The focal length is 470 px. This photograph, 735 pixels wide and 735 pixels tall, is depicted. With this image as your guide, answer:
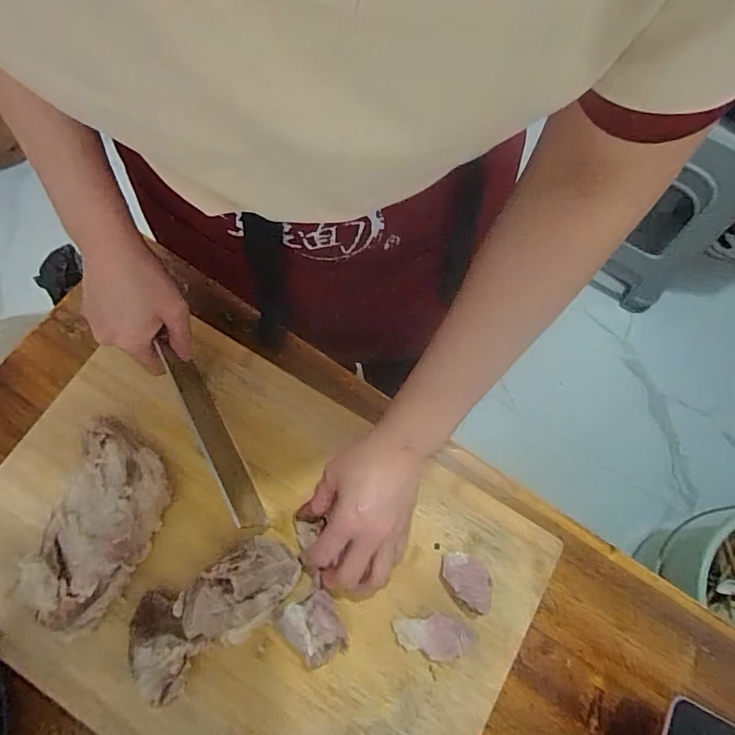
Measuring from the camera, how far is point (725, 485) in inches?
46.37

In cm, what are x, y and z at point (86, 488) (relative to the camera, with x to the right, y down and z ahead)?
(-24.9, 10.8, 41.7)

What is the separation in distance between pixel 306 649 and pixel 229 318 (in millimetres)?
323

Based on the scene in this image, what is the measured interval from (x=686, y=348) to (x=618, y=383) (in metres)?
0.360

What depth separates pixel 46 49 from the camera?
0.571 ft

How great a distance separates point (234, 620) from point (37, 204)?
4.937 ft

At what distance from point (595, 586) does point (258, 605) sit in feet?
1.019

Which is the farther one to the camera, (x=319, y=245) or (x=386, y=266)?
(x=386, y=266)

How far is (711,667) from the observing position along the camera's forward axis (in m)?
0.421

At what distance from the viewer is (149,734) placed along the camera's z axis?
0.394 metres

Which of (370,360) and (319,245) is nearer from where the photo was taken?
(319,245)

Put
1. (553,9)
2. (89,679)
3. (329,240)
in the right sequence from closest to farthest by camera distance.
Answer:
(553,9), (329,240), (89,679)

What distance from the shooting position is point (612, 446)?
1.313 m

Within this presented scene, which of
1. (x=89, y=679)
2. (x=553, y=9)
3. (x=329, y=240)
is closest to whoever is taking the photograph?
(x=553, y=9)

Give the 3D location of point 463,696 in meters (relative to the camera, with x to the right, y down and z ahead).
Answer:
(0.082, 0.281, 0.401)

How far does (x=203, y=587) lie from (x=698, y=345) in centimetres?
165.8

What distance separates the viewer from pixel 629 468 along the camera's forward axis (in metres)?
1.265

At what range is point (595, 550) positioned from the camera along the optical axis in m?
0.453

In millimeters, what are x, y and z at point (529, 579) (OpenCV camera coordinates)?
(150, 197, 436)

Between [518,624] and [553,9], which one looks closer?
[553,9]

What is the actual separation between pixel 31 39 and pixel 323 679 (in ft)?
1.537

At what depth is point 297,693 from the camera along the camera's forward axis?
0.409 meters

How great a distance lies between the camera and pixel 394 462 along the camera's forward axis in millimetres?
371
